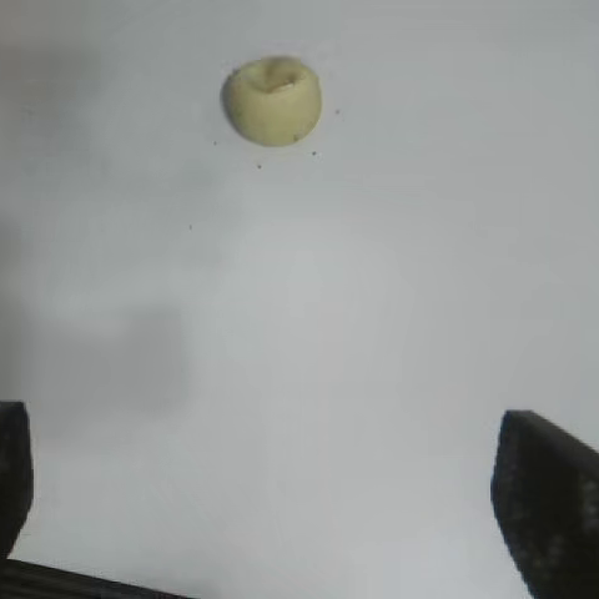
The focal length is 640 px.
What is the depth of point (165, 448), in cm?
35.8
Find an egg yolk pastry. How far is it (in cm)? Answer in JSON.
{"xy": [272, 101], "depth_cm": 40.2}
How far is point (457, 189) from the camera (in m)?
0.426
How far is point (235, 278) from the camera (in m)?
0.398
